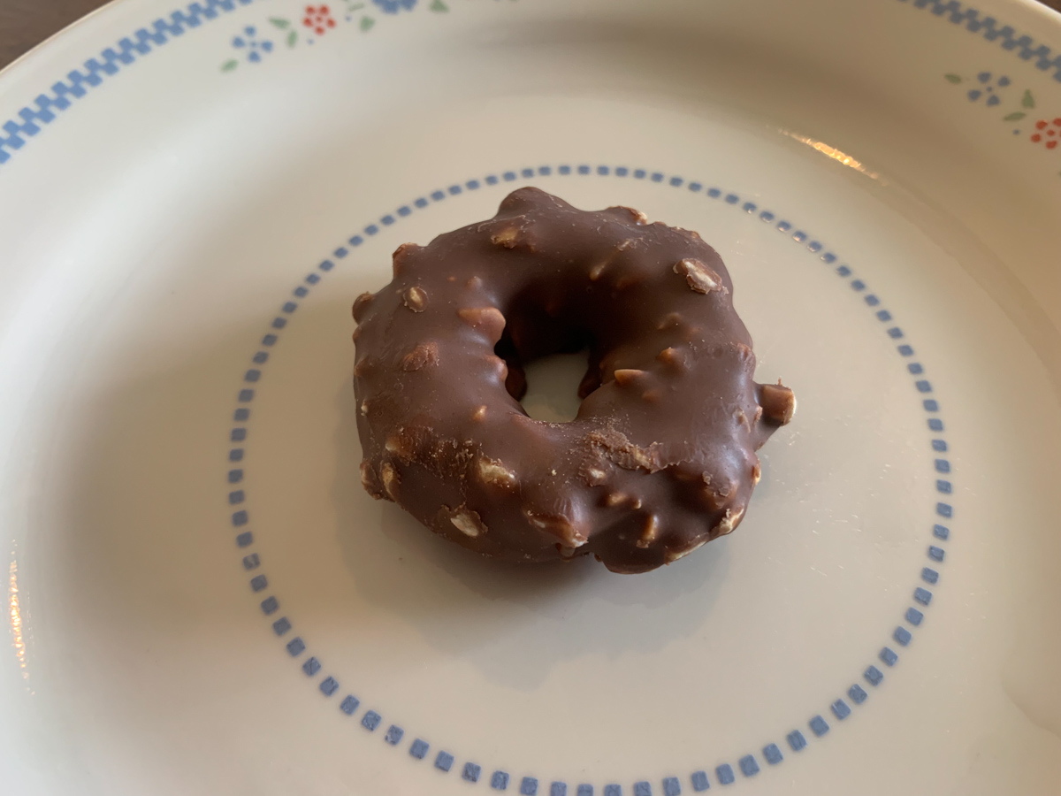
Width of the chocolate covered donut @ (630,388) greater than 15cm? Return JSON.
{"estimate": false}
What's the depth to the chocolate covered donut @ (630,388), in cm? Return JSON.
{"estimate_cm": 13.9}
